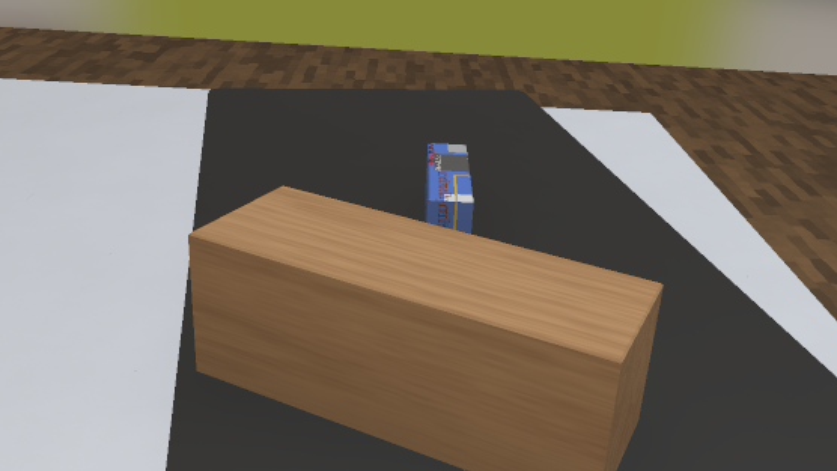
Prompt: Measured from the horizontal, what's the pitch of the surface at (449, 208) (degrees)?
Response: About 88°.

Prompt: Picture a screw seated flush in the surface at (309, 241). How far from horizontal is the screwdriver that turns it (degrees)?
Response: About 90°.

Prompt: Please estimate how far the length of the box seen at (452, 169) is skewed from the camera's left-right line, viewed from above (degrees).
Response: About 90°.

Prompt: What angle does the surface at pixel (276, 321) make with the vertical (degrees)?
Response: About 0°.

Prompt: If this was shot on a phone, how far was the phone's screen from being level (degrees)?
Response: About 65°.

